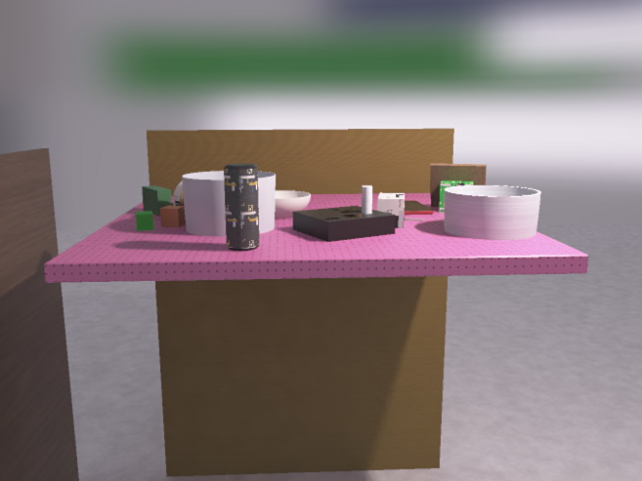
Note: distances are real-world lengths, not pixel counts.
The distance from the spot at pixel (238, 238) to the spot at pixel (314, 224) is 16cm.
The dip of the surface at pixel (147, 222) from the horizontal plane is 90°.
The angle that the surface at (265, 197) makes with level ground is 88°.
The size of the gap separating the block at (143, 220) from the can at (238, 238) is 22cm.
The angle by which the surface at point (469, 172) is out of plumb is 24°.
